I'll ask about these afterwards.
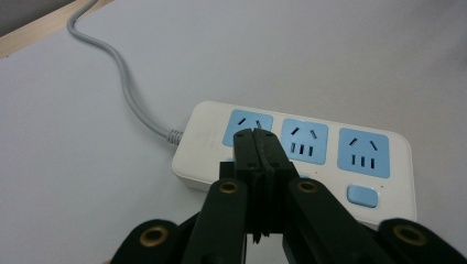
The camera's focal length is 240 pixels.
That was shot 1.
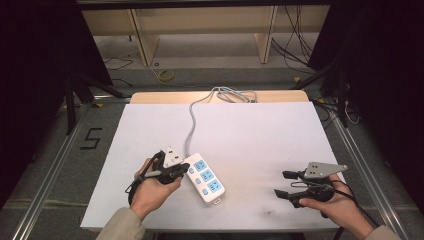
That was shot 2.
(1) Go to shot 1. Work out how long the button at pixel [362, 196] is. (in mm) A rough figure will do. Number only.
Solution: 19
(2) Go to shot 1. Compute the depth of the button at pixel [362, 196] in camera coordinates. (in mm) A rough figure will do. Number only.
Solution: 154
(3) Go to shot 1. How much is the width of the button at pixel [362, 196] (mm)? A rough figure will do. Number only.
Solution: 12
